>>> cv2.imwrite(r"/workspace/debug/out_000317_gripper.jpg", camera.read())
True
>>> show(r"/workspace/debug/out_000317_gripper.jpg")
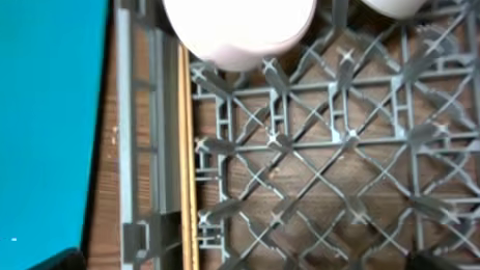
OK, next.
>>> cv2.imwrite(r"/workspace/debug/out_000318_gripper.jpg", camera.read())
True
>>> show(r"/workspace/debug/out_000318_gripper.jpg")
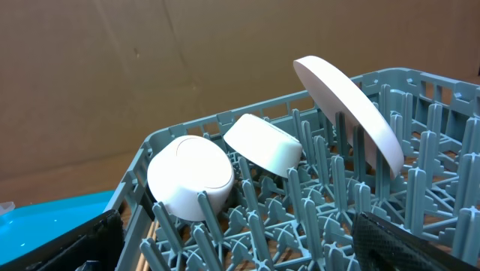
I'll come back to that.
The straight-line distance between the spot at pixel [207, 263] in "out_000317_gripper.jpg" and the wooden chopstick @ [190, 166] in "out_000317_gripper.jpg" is 9.6 centimetres.
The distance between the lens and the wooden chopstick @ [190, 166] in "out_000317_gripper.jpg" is 31.4 centimetres.
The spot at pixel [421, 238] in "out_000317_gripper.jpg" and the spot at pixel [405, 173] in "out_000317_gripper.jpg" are 5.4 centimetres apart.
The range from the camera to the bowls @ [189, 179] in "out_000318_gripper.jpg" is 29.0 centimetres.
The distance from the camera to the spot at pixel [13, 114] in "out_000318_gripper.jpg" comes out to 65.2 centimetres.
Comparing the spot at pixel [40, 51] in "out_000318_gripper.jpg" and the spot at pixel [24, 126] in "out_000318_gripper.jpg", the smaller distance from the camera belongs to the spot at pixel [40, 51] in "out_000318_gripper.jpg".
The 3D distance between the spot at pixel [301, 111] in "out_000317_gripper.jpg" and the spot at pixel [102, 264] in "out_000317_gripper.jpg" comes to 26.2 centimetres.
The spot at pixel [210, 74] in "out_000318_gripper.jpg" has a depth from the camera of 58.6 centimetres.
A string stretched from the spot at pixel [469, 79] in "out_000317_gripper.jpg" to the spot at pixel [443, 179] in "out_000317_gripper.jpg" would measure 8.5 centimetres.
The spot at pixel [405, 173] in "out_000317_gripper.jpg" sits 28.5 centimetres from the camera.
